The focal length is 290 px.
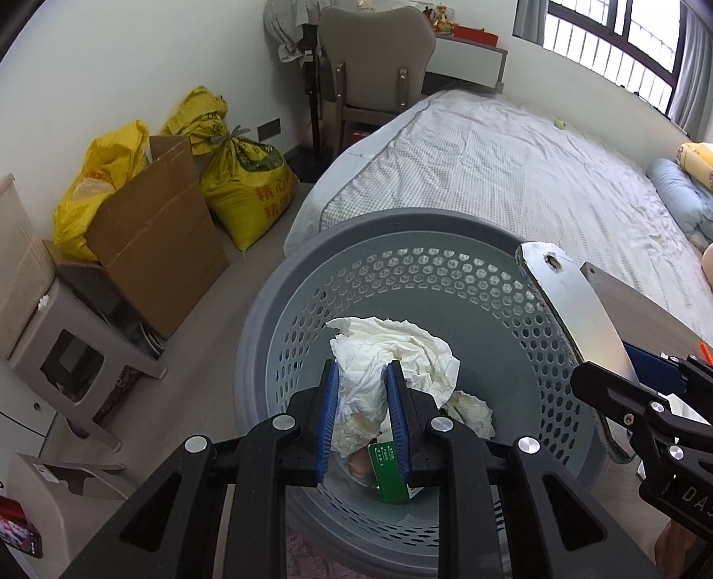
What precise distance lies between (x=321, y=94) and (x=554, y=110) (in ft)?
4.176

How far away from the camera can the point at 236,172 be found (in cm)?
99.5

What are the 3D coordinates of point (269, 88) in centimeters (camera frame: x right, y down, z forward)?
(-43.5, -99.8, 113.2)

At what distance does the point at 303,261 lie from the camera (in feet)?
0.622

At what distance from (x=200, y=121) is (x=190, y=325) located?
2.417 feet

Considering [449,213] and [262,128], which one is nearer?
[449,213]

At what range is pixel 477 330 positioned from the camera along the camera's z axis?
295 mm

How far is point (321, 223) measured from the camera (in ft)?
1.473

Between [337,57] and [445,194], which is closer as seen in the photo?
[445,194]

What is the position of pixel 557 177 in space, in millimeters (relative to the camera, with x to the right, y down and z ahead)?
(515, -293, 569)

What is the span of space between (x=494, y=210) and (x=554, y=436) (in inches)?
14.95

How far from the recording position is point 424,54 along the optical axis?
0.768 m

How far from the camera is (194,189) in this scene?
742mm

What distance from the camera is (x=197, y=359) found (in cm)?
82.5

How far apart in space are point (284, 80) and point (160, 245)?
1.085m

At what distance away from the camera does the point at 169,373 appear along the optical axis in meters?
0.784

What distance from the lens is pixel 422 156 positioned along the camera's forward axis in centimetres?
54.0

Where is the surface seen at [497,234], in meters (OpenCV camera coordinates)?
(0.121, -0.048, 0.224)

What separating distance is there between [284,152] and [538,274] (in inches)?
64.57

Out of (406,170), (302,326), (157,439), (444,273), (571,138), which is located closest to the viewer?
(302,326)

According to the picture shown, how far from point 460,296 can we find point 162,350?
3.134ft

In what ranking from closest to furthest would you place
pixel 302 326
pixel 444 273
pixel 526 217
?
1. pixel 302 326
2. pixel 444 273
3. pixel 526 217
